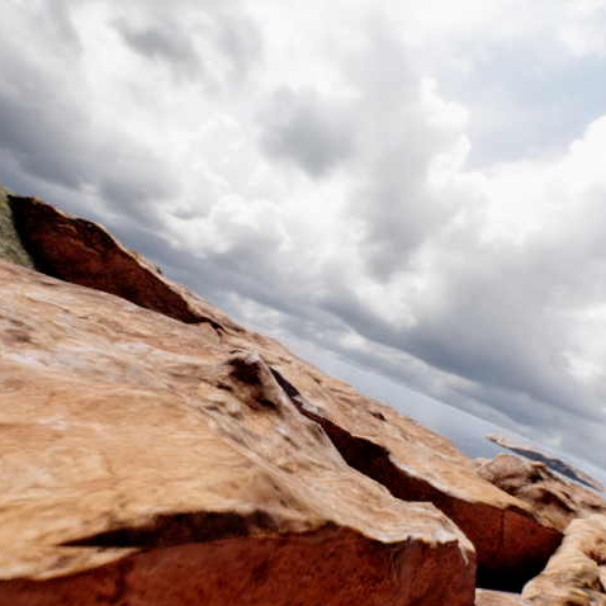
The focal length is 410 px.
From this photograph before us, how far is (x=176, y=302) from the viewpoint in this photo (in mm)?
52295

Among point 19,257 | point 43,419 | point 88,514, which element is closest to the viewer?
point 88,514

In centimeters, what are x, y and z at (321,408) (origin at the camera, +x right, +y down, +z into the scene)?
(151, 884, 3271)

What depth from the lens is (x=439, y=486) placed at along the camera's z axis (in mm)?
28244

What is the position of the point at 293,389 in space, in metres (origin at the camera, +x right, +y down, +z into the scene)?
(-0.78, 7.30, 32.91)

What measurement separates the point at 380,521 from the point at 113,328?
2248 cm

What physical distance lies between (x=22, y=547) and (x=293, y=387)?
28.6 meters

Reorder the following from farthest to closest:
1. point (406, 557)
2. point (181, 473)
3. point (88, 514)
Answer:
point (406, 557), point (181, 473), point (88, 514)

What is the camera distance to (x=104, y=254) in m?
47.9

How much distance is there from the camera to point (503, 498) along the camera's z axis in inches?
1206

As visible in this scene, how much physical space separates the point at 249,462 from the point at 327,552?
97.0 inches

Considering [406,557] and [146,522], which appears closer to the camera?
[146,522]

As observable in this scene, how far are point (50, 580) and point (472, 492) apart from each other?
106 feet

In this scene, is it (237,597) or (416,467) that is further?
(416,467)

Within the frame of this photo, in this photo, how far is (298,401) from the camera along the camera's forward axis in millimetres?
32249

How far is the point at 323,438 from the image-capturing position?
25.3 meters

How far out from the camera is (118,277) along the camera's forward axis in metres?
47.8

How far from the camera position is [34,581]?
15.1 feet

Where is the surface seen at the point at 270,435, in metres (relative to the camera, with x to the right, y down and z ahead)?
(-1.65, 6.85, 20.20)

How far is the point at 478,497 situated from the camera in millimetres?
29547

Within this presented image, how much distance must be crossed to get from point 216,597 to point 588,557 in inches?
1325

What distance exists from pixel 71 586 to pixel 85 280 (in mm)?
47166

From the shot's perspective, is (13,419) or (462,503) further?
(462,503)
